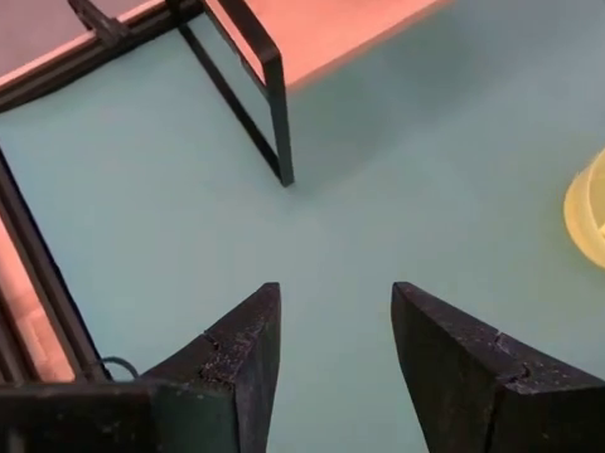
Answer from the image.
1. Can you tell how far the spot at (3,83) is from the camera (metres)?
Depth: 0.384 metres.
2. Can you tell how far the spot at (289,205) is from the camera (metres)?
Depth: 0.365 metres.
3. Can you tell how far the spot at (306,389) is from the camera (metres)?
Depth: 0.327 metres.
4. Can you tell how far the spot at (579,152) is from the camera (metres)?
Depth: 0.378 metres.
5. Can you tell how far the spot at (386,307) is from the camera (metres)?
Depth: 0.343 metres.
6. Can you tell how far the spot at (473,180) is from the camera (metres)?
Depth: 0.371 metres.
